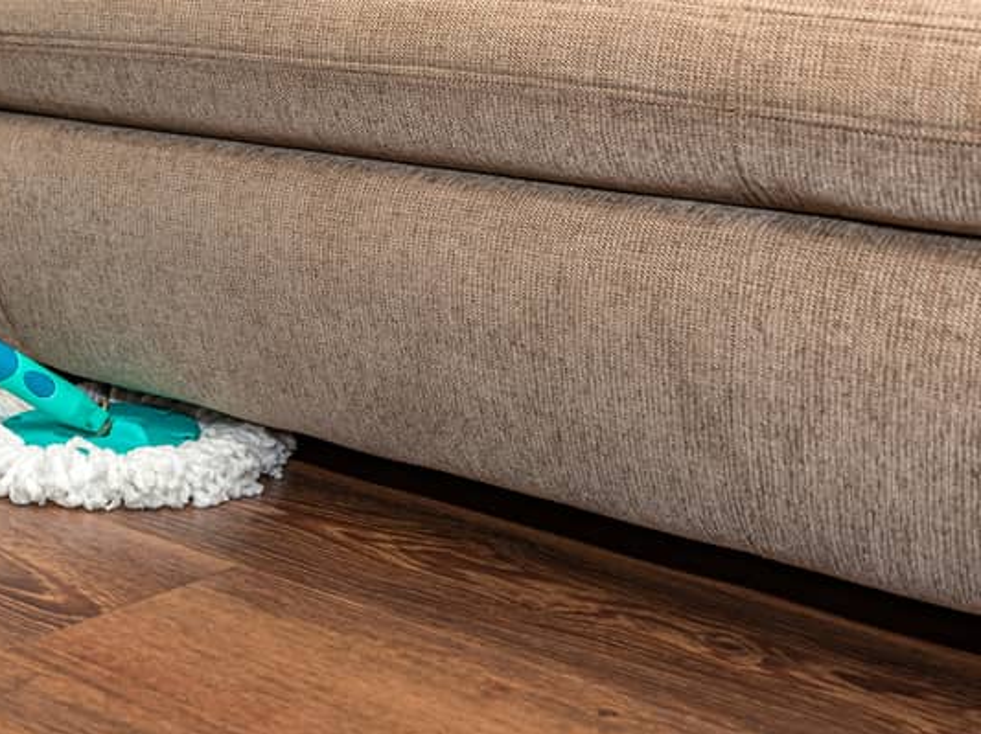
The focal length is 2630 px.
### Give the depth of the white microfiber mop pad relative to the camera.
2.03 meters

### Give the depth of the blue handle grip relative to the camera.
2.08 meters

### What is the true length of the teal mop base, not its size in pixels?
0.15 meters

